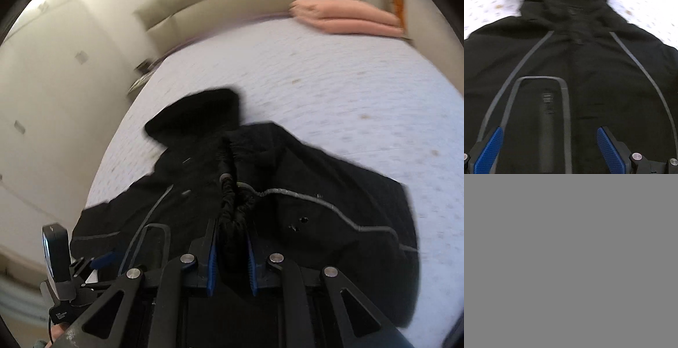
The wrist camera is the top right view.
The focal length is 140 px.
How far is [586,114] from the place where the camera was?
187 mm

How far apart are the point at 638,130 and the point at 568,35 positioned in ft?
0.617

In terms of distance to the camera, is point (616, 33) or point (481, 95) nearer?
point (481, 95)

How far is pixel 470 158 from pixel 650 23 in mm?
467

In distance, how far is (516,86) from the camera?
187mm

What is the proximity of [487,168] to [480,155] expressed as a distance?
12 mm

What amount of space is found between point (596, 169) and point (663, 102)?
0.533 feet

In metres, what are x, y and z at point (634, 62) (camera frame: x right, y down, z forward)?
(0.117, -0.044, 0.237)

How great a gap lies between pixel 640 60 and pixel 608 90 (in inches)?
3.87

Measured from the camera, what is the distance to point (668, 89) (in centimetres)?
22.8

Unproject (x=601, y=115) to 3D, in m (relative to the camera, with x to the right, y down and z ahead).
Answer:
(0.042, 0.038, 0.189)

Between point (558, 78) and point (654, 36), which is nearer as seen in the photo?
point (558, 78)

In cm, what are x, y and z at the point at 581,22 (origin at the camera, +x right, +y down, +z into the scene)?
(2.1, -11.5, 23.4)

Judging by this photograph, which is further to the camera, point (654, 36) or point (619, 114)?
point (654, 36)

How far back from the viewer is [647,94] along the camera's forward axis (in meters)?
0.215

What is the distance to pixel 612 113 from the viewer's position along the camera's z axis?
0.193 m

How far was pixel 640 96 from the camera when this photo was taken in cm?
21.2

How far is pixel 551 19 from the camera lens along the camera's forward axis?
22.7 cm

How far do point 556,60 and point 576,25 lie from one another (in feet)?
0.249

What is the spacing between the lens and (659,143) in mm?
185

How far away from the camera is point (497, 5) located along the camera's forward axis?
0.896 feet
